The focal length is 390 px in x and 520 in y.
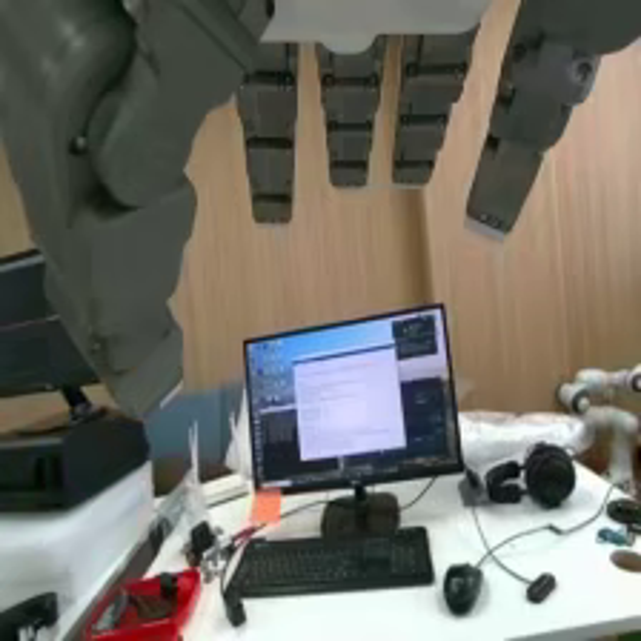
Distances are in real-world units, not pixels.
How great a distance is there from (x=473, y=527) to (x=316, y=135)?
2.255 m

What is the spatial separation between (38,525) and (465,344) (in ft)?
7.280

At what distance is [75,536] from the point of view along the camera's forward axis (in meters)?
0.915

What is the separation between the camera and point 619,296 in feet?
8.710

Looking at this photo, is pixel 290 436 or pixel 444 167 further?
pixel 444 167

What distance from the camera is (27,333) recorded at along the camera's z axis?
3.718ft

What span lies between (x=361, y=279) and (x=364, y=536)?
6.213 ft

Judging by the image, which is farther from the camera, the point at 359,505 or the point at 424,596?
the point at 359,505

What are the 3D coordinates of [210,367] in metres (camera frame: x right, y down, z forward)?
(-0.796, 0.255, 2.731)

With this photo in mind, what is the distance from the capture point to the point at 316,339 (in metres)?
1.041

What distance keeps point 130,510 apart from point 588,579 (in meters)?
1.123

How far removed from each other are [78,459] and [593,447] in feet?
9.803

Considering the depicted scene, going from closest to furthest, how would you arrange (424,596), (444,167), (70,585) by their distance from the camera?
(424,596)
(70,585)
(444,167)

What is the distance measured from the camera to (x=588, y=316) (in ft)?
8.652

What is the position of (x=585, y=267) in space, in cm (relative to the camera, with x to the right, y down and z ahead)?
(176.3, -26.4, 263.3)

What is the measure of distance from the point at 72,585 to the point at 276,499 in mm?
479

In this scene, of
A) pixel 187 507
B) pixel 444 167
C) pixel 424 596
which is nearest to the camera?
pixel 424 596

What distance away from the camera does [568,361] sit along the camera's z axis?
99.00 inches

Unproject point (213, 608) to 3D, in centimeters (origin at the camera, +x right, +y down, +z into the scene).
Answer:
(-23.1, 45.1, 80.7)

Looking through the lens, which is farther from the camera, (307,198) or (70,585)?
(307,198)

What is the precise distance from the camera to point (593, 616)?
64.1cm

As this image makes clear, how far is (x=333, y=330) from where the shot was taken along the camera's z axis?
103.6 centimetres

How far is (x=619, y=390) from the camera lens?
8.704ft
